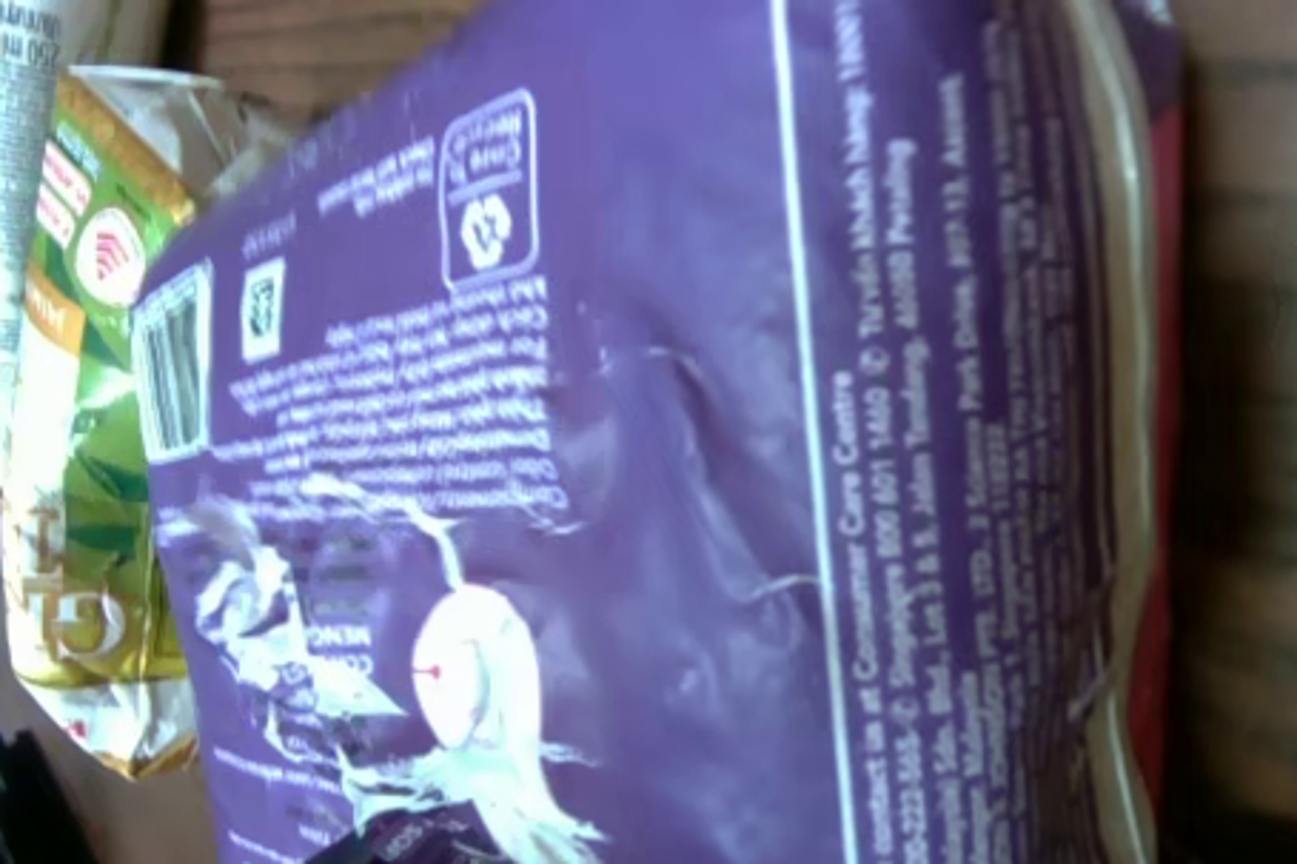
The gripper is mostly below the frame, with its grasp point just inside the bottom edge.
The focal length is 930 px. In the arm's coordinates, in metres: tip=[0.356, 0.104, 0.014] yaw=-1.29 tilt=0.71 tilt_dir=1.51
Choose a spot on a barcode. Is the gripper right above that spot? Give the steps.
Barcode: pixel (175, 312)
Where the gripper would land: (776, 848)
Gap right in the picture ≈ -0.081 m
Gap up in the picture ≈ 0.054 m
Picture right, in the arm's axes = (cos(yaw), sin(yaw)) = (cos(-1.29), sin(-1.29)) = (0.277, -0.961)
Picture up, in the arm's axes = (-sin(yaw), cos(yaw)) = (0.961, 0.277)
Move = gap right × picture right + gap up × picture up = -0.081 × (0.277, -0.961) + 0.054 × (0.961, 0.277) = (0.029, 0.093) m
Target = tip + move = (0.356, 0.104) + (0.029, 0.093) = (0.385, 0.197) m
Length of the move = √(0.029² + 0.093²) = 0.097 m
Lined up (within 0.02 m)? 0.097 ≥ 0.02, so no
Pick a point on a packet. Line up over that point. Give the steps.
Packet: pixel (155, 141)
Where the gripper would land: (776, 848)
Gap right in the picture ≈ -0.115 m
Gap up in the picture ≈ 0.080 m
Picture right, in the arm's axes = (cos(yaw), sin(yaw)) = (cos(-1.29), sin(-1.29)) = (0.277, -0.961)
Picture up, in the arm's axes = (-sin(yaw), cos(yaw)) = (0.961, 0.277)
Move = gap right × picture right + gap up × picture up = -0.115 × (0.277, -0.961) + 0.080 × (0.961, 0.277) = (0.045, 0.133) m
Target = tip + move = (0.356, 0.104) + (0.045, 0.133) = (0.401, 0.237) m
Length of the move = √(0.045² + 0.133²) = 0.140 m
Lined up to begin with (within 0.02 m)? 0.140 ≥ 0.02, so no
